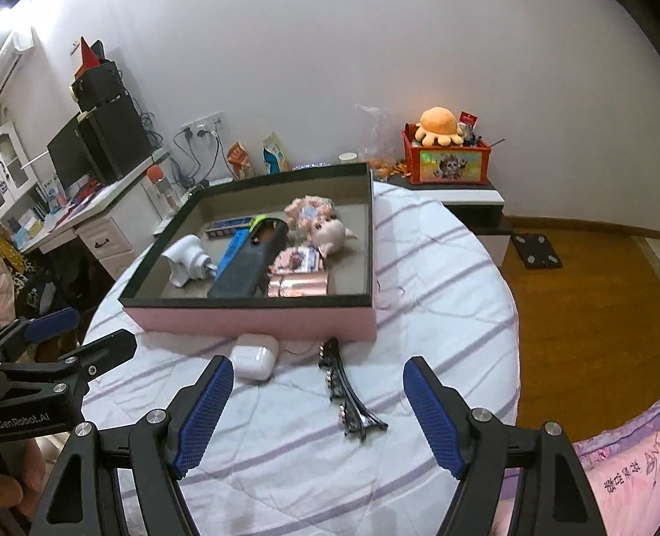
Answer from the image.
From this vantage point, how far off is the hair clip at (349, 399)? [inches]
Around 7.3 in.
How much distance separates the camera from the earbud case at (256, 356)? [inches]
Around 8.6 in.
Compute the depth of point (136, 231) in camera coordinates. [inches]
Around 38.1 in.
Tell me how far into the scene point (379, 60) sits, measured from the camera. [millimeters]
Around 861 mm.
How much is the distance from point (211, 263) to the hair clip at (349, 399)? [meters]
Around 0.230 m.
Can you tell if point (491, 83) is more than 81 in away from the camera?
No.
